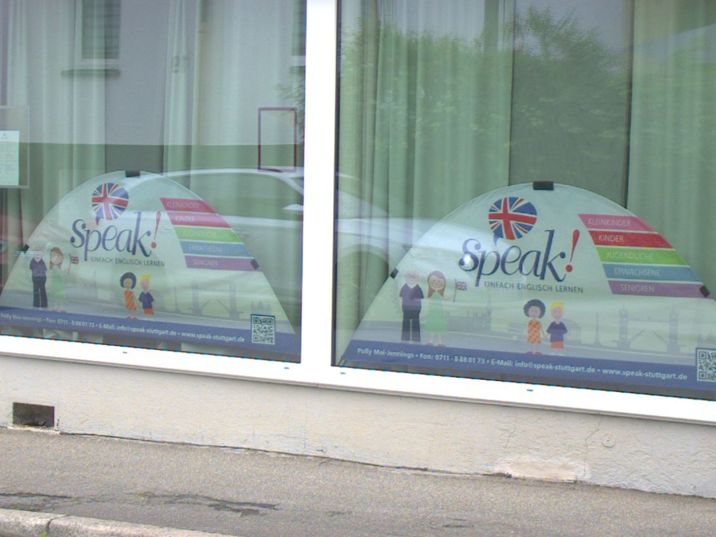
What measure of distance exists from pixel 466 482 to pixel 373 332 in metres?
0.91

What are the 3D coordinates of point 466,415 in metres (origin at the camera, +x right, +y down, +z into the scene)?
(0.51, 0.69, 10.53)

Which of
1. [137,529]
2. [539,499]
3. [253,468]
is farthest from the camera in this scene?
[253,468]

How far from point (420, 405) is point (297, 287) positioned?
105cm

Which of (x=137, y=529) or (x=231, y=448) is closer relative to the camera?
(x=137, y=529)

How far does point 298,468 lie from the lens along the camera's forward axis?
11.0 meters

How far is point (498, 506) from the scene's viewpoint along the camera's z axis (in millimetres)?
10208

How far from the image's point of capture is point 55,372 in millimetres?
11904

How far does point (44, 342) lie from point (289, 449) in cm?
189

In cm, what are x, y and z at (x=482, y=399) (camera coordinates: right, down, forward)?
(59, 61, 1044)

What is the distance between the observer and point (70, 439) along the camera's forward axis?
1183 cm

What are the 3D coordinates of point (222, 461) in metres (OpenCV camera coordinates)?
(-0.68, 0.97, 11.23)

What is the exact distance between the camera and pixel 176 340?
11.6m

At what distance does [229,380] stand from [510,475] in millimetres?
1634

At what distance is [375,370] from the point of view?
10850mm

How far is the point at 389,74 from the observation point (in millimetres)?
10974

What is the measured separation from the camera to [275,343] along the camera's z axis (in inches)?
442

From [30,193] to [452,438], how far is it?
295 cm

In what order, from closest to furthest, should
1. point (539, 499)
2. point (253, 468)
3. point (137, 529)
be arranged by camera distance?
point (137, 529), point (539, 499), point (253, 468)

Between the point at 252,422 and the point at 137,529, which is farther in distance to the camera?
the point at 252,422

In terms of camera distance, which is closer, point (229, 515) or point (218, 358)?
point (229, 515)

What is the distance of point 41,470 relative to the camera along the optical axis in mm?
11210

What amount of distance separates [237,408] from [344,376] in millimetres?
719
